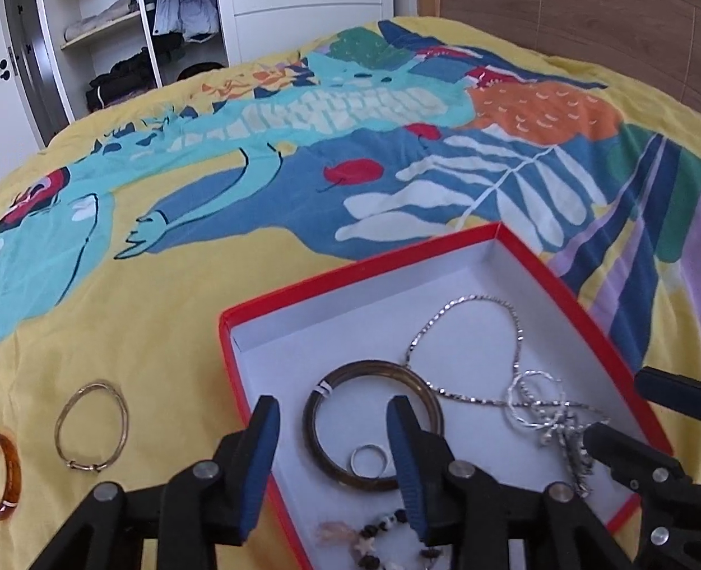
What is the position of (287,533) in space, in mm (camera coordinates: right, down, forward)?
(-24, 98, 110)

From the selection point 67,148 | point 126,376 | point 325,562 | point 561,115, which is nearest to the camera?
point 325,562

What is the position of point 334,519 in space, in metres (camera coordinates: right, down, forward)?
(-0.007, 0.114, 0.141)

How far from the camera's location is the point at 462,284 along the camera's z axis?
0.240 metres

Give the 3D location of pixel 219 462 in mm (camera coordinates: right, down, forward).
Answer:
(-34, 46, 76)

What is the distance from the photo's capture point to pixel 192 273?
25.3cm

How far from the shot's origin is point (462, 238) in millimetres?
229

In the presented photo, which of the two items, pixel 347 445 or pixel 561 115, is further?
pixel 561 115

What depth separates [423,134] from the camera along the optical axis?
410 millimetres

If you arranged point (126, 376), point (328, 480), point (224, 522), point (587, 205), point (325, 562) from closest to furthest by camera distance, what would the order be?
point (224, 522) < point (325, 562) < point (328, 480) < point (126, 376) < point (587, 205)

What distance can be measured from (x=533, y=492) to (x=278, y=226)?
26.1 centimetres

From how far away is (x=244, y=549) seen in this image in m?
0.128

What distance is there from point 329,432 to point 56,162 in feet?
2.684

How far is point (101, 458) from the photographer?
158 millimetres

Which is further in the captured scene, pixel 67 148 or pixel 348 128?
pixel 67 148

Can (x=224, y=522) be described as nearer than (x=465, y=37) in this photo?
Yes

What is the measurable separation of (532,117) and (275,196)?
0.386 m

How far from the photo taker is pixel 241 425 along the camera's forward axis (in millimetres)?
174

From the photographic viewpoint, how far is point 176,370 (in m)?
0.199

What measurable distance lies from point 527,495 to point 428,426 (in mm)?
109

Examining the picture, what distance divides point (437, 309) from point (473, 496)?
168mm

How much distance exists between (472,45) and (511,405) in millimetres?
767

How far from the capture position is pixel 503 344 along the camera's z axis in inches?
8.20
